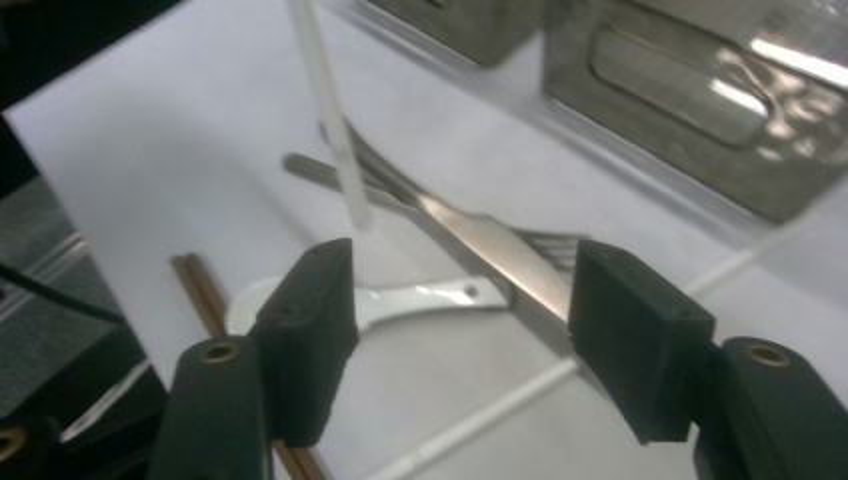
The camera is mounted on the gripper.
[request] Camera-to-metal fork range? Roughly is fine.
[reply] 22 centimeters from the camera.
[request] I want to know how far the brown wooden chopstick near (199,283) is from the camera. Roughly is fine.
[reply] 24 centimeters, roughly.
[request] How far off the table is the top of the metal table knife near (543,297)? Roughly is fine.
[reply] It reaches 2 centimeters.
